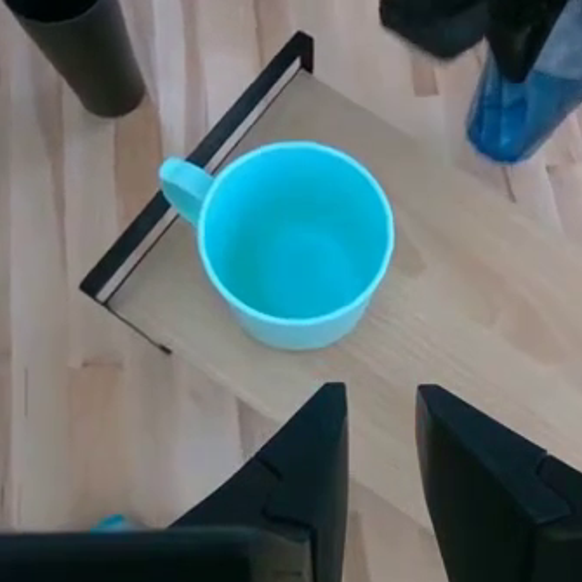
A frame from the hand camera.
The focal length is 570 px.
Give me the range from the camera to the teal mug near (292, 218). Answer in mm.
314 mm

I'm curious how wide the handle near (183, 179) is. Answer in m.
0.025 m

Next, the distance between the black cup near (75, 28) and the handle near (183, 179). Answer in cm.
22.9 cm

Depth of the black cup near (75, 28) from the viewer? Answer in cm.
40.2 cm

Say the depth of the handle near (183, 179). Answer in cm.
26.4 cm

